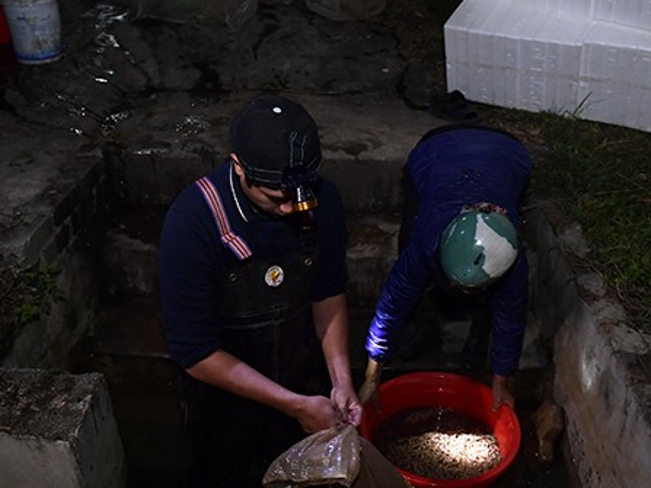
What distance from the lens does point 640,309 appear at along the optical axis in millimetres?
3818

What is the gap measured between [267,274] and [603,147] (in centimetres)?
280

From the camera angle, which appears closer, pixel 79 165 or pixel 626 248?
pixel 626 248

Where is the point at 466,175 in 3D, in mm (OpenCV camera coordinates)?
(633, -306, 3728)

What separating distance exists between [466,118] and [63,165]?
8.54 feet

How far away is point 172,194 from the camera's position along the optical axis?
17.1ft

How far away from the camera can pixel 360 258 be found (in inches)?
189

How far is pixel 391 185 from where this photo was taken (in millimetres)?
5114

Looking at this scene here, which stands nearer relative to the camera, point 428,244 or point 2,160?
point 428,244

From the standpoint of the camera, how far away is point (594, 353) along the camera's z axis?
12.6 feet

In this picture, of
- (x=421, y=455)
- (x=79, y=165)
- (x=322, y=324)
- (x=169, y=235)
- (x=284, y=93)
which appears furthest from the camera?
(x=284, y=93)

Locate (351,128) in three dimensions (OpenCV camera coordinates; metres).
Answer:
(0.17, -0.74, 5.35)

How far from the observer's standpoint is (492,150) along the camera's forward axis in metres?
3.93

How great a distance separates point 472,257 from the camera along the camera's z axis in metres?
3.17

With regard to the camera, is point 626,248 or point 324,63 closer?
point 626,248

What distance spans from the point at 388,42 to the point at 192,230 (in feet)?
13.2

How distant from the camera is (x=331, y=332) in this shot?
3382 mm

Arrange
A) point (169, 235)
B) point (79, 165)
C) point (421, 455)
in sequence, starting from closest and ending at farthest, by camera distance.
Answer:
point (169, 235) < point (421, 455) < point (79, 165)

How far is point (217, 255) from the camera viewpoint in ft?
9.52

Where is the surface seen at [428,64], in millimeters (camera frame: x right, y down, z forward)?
(759, -1319, 6153)

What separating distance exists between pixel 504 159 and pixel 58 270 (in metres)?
2.40

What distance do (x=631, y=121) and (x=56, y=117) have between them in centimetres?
374

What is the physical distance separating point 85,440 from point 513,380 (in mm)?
2380
